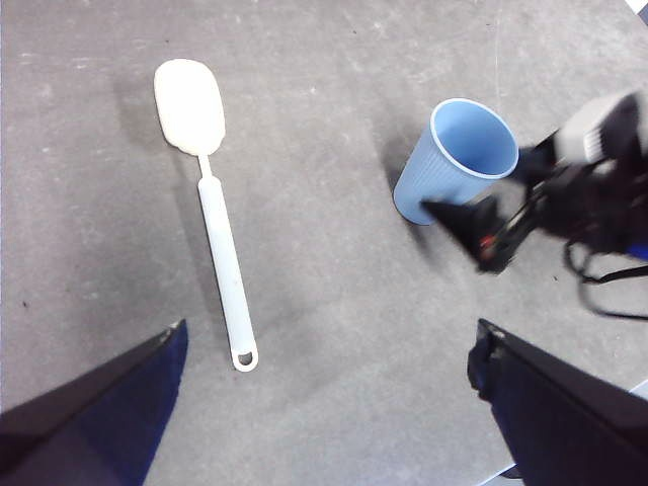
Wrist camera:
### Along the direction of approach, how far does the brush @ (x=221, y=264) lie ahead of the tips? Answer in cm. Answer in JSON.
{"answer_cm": 22.5}

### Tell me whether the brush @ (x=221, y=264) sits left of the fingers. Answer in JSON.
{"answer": true}

